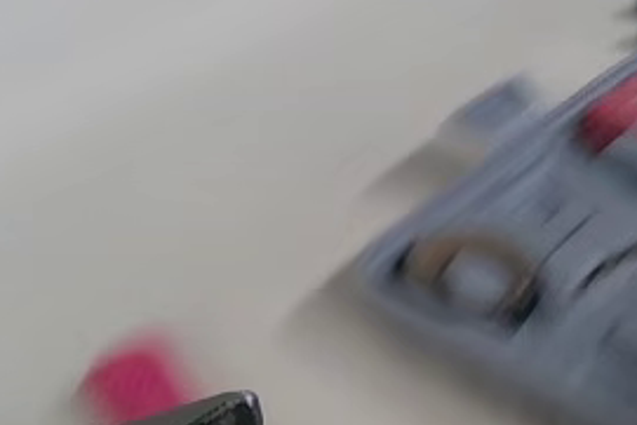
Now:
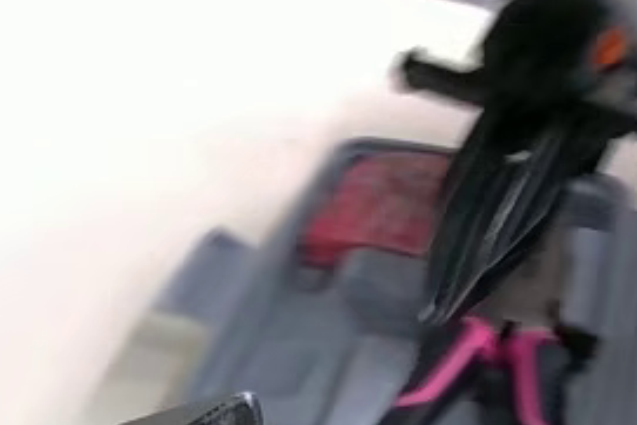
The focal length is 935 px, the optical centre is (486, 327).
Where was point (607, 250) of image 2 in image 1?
out of view
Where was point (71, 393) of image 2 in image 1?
[351, 178]
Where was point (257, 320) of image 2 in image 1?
[522, 162]
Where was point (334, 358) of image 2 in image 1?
[579, 208]
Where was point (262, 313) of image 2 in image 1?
[527, 158]
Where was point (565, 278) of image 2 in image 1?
out of view
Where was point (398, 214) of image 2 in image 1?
out of view
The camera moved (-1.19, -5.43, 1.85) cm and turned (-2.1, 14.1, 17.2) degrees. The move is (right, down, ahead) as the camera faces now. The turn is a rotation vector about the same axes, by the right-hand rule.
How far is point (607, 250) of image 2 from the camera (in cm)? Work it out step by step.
In image 1: out of view, so can't triangulate
Depth by eye: about 31.3 cm
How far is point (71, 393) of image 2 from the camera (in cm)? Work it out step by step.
In image 1: (351, 178)
Lens distortion: small
Without the rotation = (351, 178) rotated by (2.1, -14.1, -17.2) degrees = (56, 217)
Disparity in y = 217 - 393 = -176 px
Pixels from centre = 217 - 327 = -110 px
Depth = (focal length * move down - pixels from centre * move ahead) / disparity = (935 * (-5.43) - (-110) * 1.85) / (-176) = (-5077.05 - (-203.5)) / (-176) = -4873.55 / (-176) = 27.7 cm
